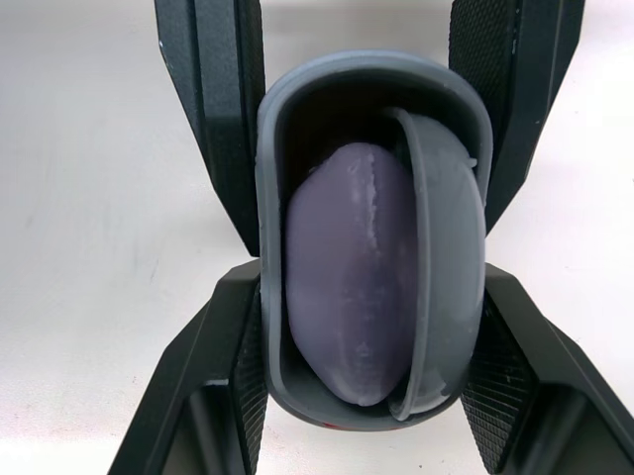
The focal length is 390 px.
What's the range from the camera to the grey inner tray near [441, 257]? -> Maybe 5.5cm.
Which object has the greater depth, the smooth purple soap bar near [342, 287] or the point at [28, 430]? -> The point at [28, 430], by depth.
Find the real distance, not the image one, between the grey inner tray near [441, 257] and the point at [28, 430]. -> Roughly 15.4cm in a straight line.
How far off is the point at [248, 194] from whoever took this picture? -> It's about 6.7cm away.
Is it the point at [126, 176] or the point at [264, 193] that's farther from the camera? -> The point at [126, 176] is further away.
